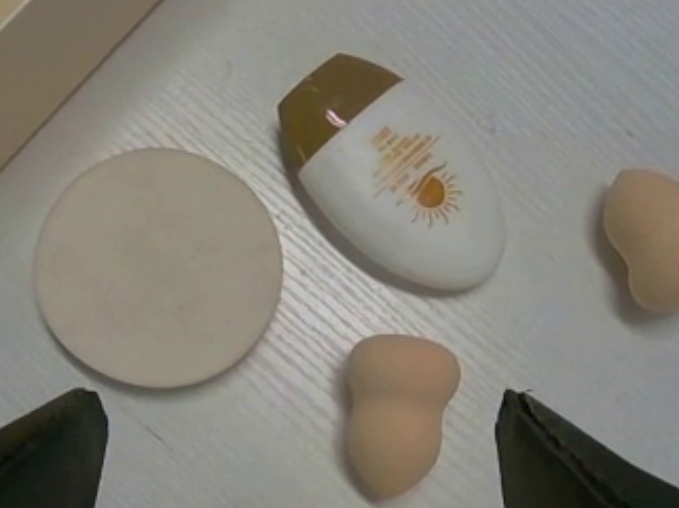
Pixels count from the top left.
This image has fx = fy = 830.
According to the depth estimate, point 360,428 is 28.1cm from the camera.
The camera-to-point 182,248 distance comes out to 30.1cm.
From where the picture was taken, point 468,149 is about 31.6cm away.
